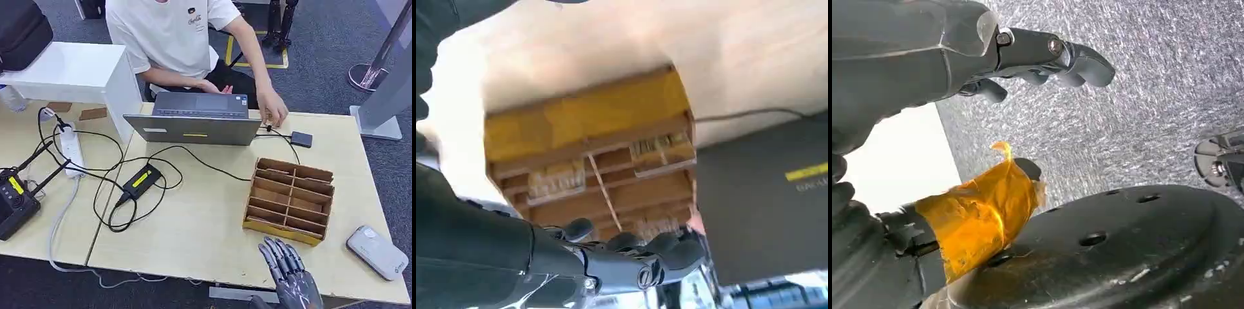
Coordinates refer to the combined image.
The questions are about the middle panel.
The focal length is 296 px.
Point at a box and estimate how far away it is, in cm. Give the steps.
Location: (589, 129)
Edges: (501, 189), (693, 138)
Apparent span = √((693 - 501)² + (189 - 138)²) = 199 px
Physical span ≈ 20.5 cm
Distance from the camera = focal length × physical span / apparent span = 296 × 20.5 / 199 = 30.5 cm
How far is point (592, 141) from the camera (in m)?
0.29
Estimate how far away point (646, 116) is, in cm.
28.4
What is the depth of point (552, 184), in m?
0.28
